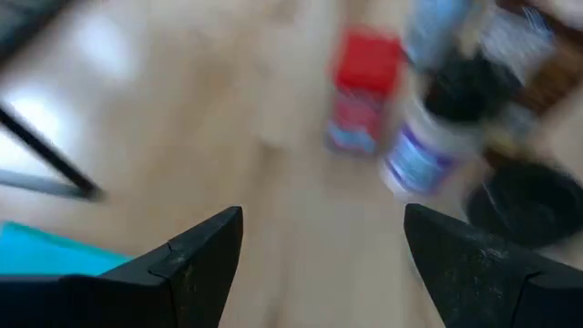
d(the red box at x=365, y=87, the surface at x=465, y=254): 15cm
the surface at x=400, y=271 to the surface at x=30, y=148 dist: 26cm
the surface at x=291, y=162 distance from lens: 26cm
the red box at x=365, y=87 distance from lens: 20cm
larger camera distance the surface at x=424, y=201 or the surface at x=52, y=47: The surface at x=52, y=47
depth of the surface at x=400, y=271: 21cm
